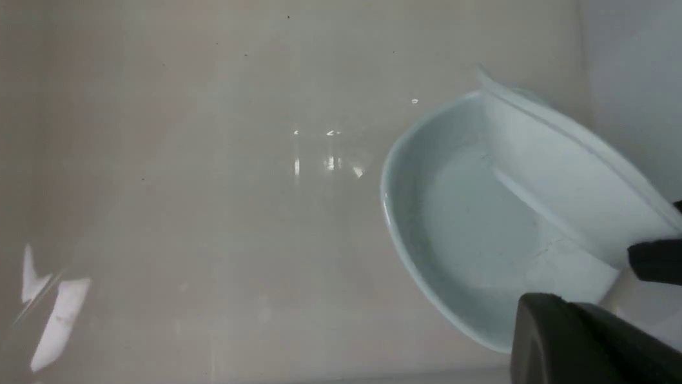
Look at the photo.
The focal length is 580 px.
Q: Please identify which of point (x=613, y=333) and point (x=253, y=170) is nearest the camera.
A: point (x=613, y=333)
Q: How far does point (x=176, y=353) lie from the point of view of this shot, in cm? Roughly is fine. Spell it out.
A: twenty-eight centimetres
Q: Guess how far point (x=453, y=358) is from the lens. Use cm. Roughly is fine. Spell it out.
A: thirty-one centimetres
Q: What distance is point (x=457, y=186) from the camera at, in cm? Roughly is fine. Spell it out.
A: thirty-two centimetres
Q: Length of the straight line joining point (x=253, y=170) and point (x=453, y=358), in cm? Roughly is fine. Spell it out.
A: fifteen centimetres
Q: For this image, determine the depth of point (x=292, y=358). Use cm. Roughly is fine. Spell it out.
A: twenty-nine centimetres
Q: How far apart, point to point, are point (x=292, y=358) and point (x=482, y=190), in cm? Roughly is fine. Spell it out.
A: thirteen centimetres
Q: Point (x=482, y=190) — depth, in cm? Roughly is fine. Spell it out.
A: thirty-two centimetres
